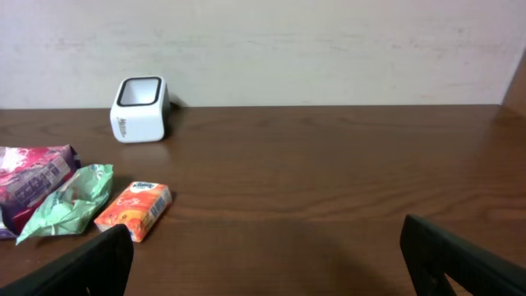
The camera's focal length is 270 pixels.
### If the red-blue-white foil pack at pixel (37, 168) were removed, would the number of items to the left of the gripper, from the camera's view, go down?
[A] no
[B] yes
B

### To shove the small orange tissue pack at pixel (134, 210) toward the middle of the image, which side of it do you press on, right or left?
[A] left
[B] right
A

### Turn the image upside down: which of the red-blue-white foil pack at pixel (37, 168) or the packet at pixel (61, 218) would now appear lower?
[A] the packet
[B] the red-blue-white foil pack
B

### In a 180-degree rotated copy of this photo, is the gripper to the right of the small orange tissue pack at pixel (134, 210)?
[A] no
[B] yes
A

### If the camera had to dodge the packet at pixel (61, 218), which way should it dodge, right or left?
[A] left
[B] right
B

